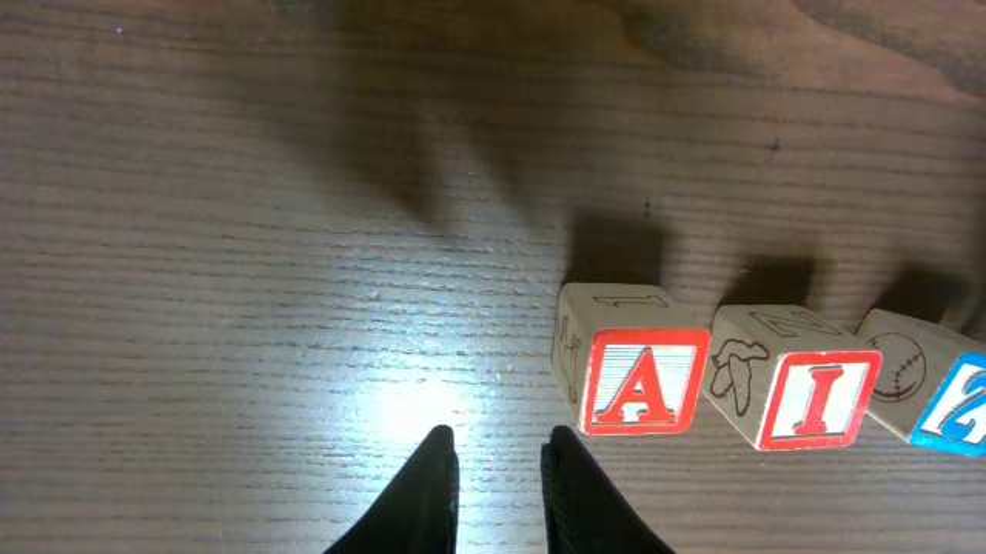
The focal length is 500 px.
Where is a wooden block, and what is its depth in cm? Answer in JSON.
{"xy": [929, 394], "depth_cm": 13.5}
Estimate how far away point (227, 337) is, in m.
0.13
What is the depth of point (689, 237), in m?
0.14
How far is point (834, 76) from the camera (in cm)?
13.0
